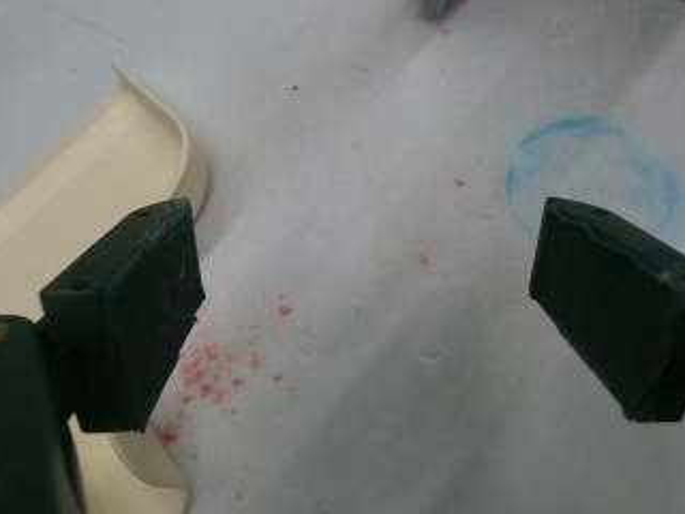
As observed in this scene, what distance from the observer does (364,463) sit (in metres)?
0.122

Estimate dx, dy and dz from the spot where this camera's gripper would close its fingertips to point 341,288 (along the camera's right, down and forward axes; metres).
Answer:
(-0.005, 0.014, 0.038)

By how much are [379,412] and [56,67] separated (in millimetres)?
259

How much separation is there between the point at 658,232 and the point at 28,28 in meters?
0.350

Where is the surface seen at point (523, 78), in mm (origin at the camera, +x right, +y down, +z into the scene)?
(63, -62, 161)

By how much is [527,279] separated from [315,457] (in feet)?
0.251

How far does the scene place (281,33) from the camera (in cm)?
21.1

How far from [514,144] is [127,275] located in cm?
12.5

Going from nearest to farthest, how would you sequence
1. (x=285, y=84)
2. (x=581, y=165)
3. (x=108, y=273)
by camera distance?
(x=108, y=273) < (x=581, y=165) < (x=285, y=84)

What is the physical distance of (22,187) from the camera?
21.0 cm

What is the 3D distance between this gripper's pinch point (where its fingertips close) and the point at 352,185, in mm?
58

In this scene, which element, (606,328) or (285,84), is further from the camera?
(285,84)

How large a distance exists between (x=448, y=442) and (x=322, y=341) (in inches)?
1.78

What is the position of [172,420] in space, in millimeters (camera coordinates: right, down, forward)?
(-52, 50, 142)

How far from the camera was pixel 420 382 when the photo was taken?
0.127m

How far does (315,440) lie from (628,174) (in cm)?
11.8

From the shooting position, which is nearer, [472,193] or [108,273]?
[108,273]

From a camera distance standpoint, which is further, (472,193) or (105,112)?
(105,112)

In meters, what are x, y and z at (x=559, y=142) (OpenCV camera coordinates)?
(0.069, -0.036, 0.146)

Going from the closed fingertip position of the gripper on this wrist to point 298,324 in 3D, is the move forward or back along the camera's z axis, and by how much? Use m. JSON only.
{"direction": "forward", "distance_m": 0.037}

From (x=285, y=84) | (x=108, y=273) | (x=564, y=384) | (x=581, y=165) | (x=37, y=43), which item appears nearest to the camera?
(x=108, y=273)

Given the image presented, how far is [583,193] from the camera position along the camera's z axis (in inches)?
5.39

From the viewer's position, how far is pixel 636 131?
14.1 cm

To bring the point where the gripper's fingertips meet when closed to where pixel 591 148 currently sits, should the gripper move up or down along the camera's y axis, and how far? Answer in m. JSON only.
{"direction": "up", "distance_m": 0.029}

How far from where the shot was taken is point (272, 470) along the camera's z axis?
0.127 m

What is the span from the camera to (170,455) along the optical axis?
0.451ft

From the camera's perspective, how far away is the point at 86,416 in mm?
76
